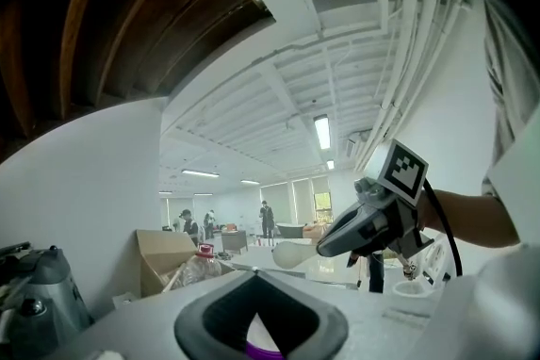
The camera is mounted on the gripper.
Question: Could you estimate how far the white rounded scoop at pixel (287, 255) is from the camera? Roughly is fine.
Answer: Around 21 cm.

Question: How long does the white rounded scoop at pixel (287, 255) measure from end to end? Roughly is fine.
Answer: Looks like 6 cm.

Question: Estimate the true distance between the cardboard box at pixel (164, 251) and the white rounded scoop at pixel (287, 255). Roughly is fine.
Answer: Somewhere around 122 cm.

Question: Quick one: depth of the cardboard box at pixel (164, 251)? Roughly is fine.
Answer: It's about 106 cm away.

